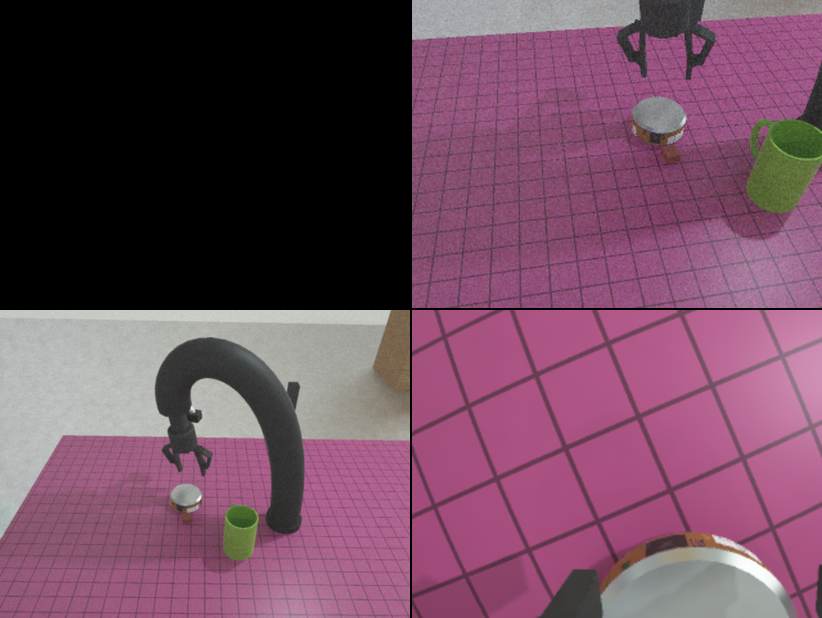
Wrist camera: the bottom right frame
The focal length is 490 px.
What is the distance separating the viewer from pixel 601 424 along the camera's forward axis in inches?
8.18

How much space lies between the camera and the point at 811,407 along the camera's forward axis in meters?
0.201

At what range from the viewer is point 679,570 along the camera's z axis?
174mm

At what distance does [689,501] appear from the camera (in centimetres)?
20.7

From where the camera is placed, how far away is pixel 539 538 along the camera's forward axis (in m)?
0.213

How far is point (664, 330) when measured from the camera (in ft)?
0.667

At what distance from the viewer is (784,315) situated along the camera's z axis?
0.653 ft
